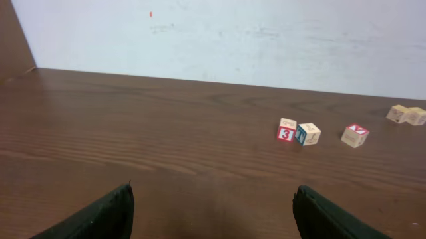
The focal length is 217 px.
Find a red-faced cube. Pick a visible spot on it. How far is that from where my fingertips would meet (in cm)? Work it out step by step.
Where the fingertips would meet: pixel (212, 196), depth: about 9.5 cm
Red-faced cube: pixel (355, 135), depth: about 38.9 cm
Forward = object depth - fingertip depth = 38.9 - 9.5 = 29.4 cm
Right of the fingertips: about 25.6 cm
Down from the fingertips: about -0.6 cm
Straight-line distance = sqrt(forward^2 + right^2 + down^2) = sqrt(29.4^2 + 25.6^2 + (-0.6)^2) = 39.0 cm
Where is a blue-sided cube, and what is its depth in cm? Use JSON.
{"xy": [308, 135], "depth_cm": 37.8}
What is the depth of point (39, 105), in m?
0.46
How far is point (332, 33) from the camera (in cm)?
51.5
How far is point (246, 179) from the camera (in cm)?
31.9
